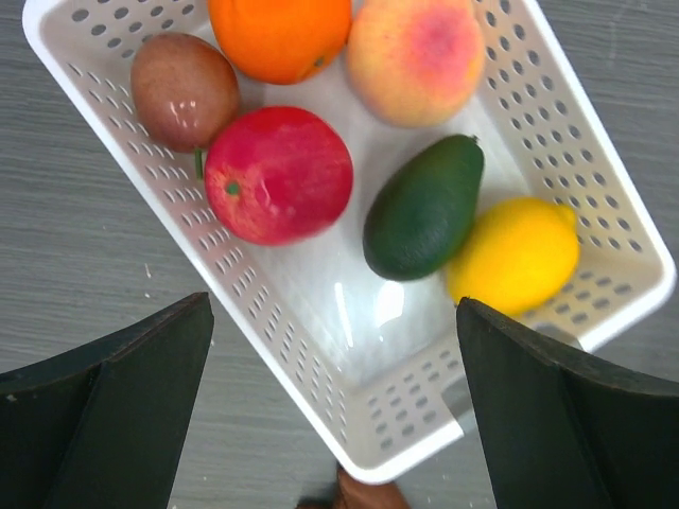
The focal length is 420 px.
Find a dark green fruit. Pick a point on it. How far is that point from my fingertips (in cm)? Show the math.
Where the fingertips would meet: pixel (333, 303), depth ≈ 14.9 cm
Dark green fruit: pixel (420, 216), depth ≈ 23.3 cm
Forward = object depth − fingertip depth = 23.3 − 14.9 = 8.4 cm
Right of the fingertips ≈ 4.7 cm
Down from the fingertips ≈ -3.9 cm
Straight-line distance = √(forward² + right² + down²) = √(8.4² + 4.7² + (-3.9)²) = 10.4 cm
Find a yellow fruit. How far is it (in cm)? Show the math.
Location: (520, 253)
Opposite edges: (465, 243), (574, 269)
Size in the image = √((574 − 465)² + (269 − 243)²) = 112 px
True size ≈ 6.4 cm
Distance from the camera = focal length × true size ÷ size in the image = 420 × 6.4 ÷ 112 = 24.0 cm
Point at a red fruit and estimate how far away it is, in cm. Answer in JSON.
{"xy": [279, 170], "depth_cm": 20.2}
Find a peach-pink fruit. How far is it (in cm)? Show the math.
Location: (416, 55)
Opposite edges: (347, 64), (483, 64)
Size in the image = 483 − 347 = 136 px
True size ≈ 7.3 cm
Distance from the camera = focal length × true size ÷ size in the image = 420 × 7.3 ÷ 136 = 22.5 cm
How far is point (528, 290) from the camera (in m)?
0.24
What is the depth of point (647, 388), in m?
0.07
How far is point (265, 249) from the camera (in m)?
0.28
